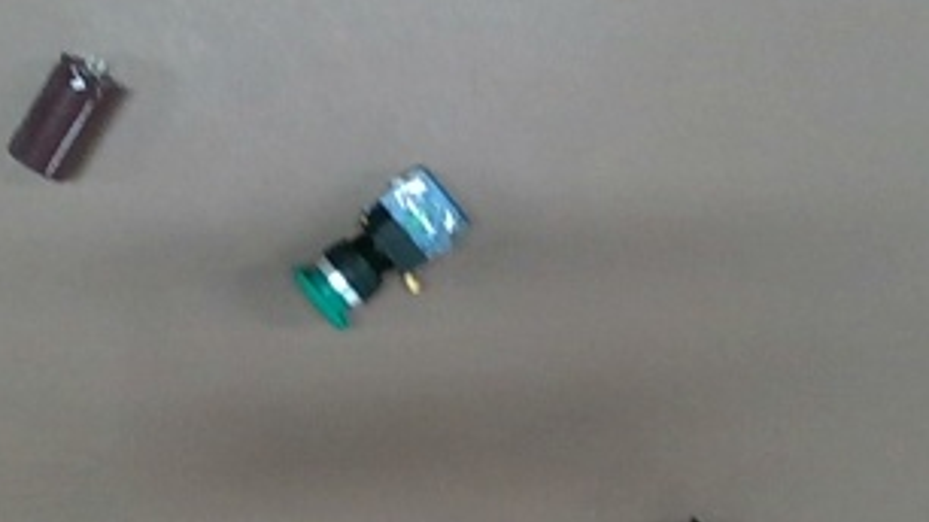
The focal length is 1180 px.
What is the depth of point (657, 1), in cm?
52.9
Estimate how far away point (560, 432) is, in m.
0.56
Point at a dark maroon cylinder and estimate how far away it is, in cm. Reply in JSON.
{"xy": [80, 98], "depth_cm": 51.3}
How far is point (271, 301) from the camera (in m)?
0.55
